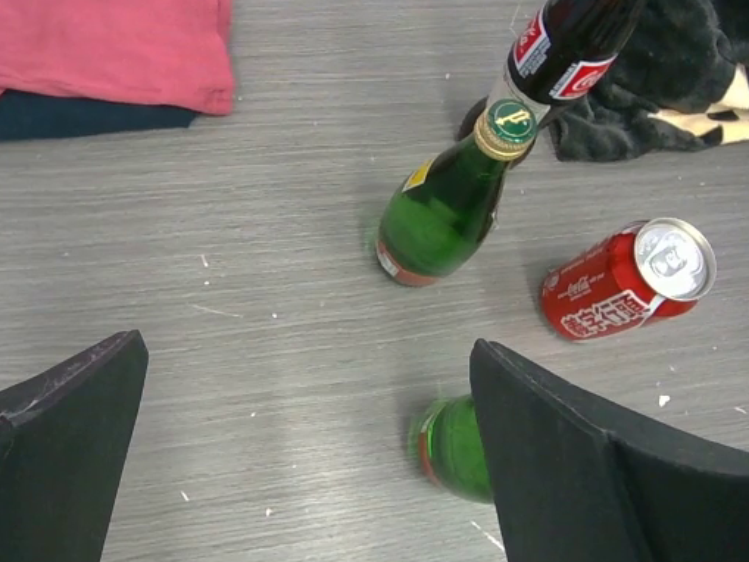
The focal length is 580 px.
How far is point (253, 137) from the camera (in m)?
0.470
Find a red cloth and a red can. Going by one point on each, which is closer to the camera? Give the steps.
Red cloth: pixel (50, 6), depth ~ 43.6 cm
Red can: pixel (624, 278), depth ~ 35.5 cm
Comparison: 35.5 < 43.6
Answer: red can
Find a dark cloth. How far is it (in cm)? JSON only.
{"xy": [21, 116], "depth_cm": 42.6}
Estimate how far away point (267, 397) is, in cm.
41.0
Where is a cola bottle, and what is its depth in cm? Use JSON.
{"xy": [573, 43], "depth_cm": 34.4}
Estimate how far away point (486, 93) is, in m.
0.510
